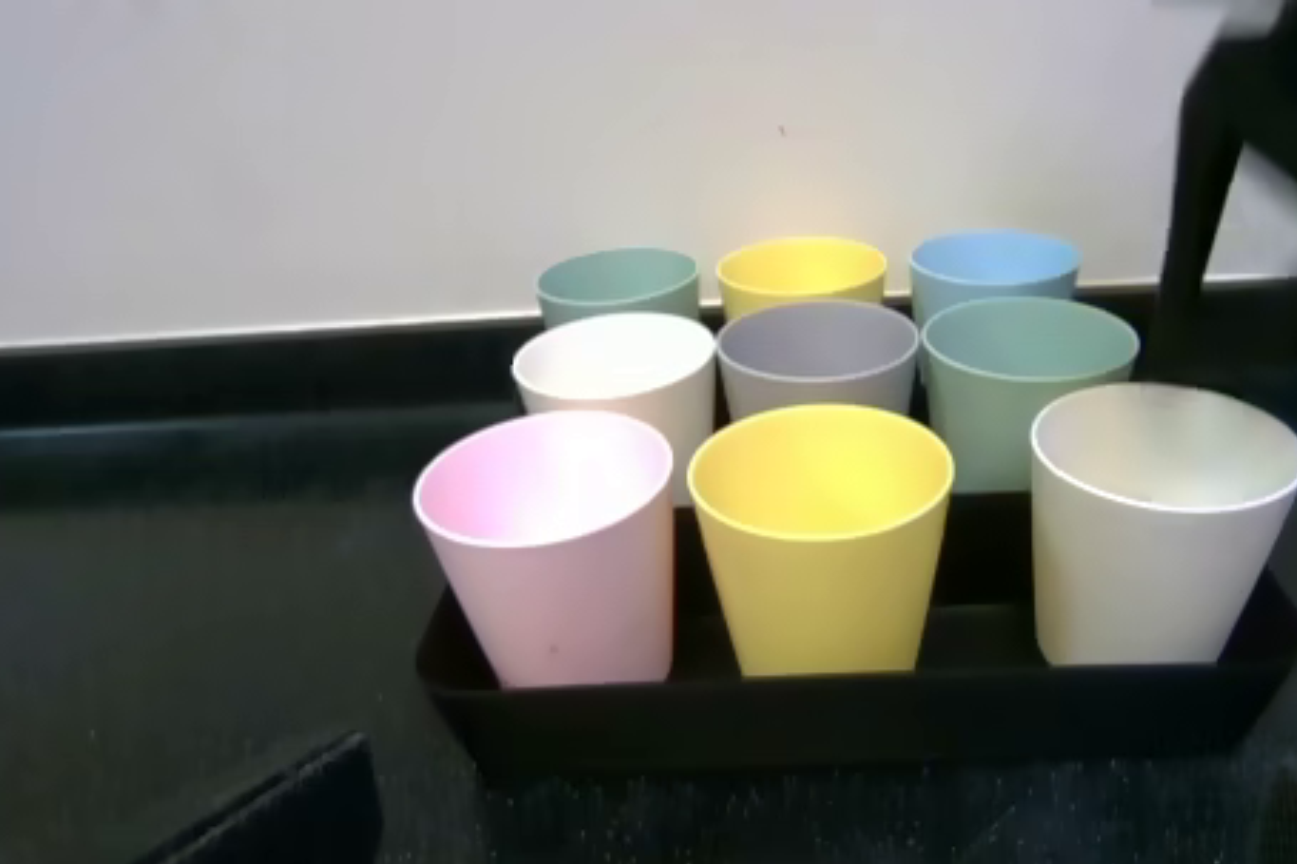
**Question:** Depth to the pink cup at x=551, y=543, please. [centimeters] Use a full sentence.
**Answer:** From the viewpoint of this photo, the pink cup at x=551, y=543 is 25 centimeters away.

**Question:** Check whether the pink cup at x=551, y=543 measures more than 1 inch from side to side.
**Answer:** Yes.

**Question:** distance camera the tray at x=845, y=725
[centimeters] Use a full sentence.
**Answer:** The estimated depth of the tray at x=845, y=725 from the camera is 28 centimeters.

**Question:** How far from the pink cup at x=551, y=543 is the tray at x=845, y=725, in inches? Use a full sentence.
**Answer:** In the real scene, the tray at x=845, y=725 and the pink cup at x=551, y=543 are separated by 4 inches, point to point.

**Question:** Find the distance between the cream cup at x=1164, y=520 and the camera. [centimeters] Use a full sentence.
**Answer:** The camera is separated from the cream cup at x=1164, y=520 by 25 centimeters.

